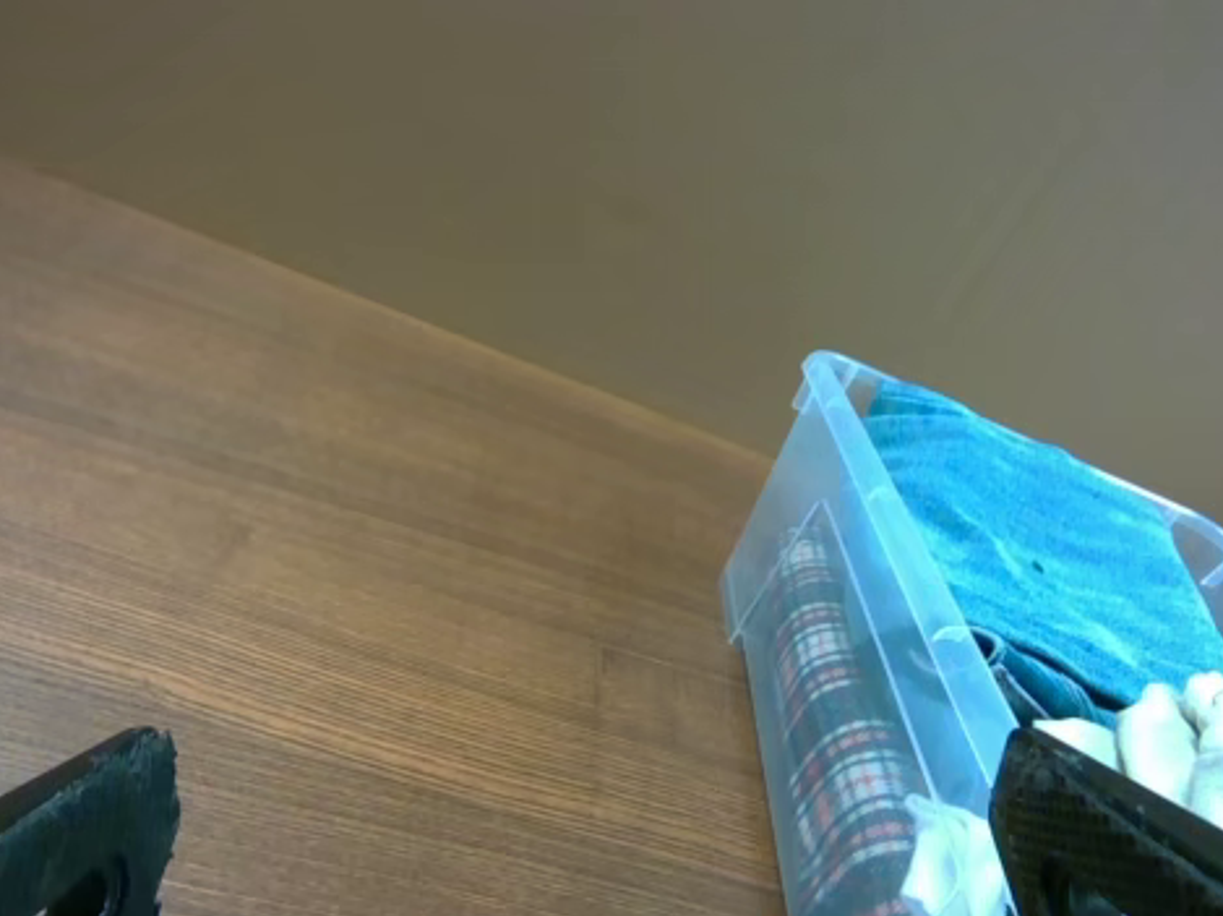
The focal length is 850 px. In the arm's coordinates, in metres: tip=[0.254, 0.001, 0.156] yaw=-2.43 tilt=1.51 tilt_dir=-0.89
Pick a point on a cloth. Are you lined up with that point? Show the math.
Cloth: pixel (1049, 544)
Going straight down, the gripper lands: below the image
Gap right in the image ~ 0.267 m
Gap up in the image ~ 0.271 m
Image right, in the arm's axes = (cos(yaw), sin(yaw)) = (cos(-2.43), sin(-2.43)) = (-0.757, -0.653)
Image up, in the arm's axes = (-sin(yaw), cos(yaw)) = (0.653, -0.757)
Move = gap right * image right + gap up * image up = 0.267 * (-0.757, -0.653) + 0.271 * (0.653, -0.757) = (-0.025, -0.379) m
Target = tip + move = (0.254, 0.001) + (-0.025, -0.379) = (0.229, -0.378) m
Distance to move = sqrt((-0.025)**2 + (-0.379)**2) = 0.380 m
Lined up (within 0.02 m)? 0.380 >= 0.02, so no
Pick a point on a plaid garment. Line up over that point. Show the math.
Plaid garment: pixel (854, 781)
Going straight down, the gripper lands: below the image
Gap right in the image ~ 0.149 m
Gap up in the image ~ 0.134 m
Image right, in the arm's axes = (cos(yaw), sin(yaw)) = (cos(-2.43), sin(-2.43)) = (-0.757, -0.653)
Image up, in the arm's axes = (-sin(yaw), cos(yaw)) = (0.653, -0.757)
Move = gap right * image right + gap up * image up = 0.149 * (-0.757, -0.653) + 0.134 * (0.653, -0.757) = (-0.025, -0.199) m
Target = tip + move = (0.254, 0.001) + (-0.025, -0.199) = (0.229, -0.198) m
Distance to move = sqrt((-0.025)**2 + (-0.199)**2) = 0.201 m
Lined up before moving (within 0.02 m)? 0.201 >= 0.02, so no
